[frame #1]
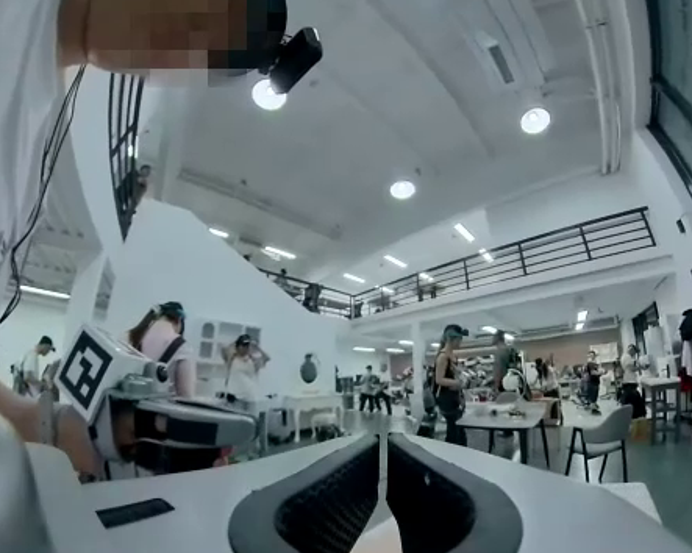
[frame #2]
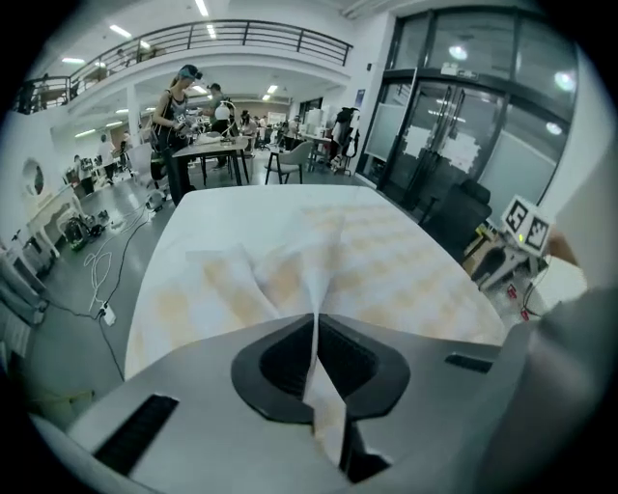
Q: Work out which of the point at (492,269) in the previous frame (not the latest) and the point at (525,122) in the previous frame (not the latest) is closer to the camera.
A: The point at (525,122) in the previous frame (not the latest).
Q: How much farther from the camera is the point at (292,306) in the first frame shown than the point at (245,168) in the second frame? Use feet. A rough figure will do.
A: 8ft.
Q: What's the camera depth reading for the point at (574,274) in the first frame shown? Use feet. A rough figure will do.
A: Roughly 10ft.
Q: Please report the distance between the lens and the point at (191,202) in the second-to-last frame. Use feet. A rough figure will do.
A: Roughly 24ft.
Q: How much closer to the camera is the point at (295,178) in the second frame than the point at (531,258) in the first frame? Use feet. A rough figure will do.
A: 4ft.
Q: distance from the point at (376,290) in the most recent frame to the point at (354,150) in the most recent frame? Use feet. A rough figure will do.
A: Roughly 12ft.
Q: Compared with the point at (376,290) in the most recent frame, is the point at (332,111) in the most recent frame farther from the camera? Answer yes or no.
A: Yes.
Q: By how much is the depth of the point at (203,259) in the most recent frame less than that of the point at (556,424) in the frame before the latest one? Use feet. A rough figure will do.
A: 5ft.
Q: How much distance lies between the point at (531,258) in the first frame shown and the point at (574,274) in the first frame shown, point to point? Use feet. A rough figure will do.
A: Roughly 3ft.
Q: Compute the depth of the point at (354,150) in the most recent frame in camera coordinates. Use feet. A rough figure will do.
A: Roughly 9ft.
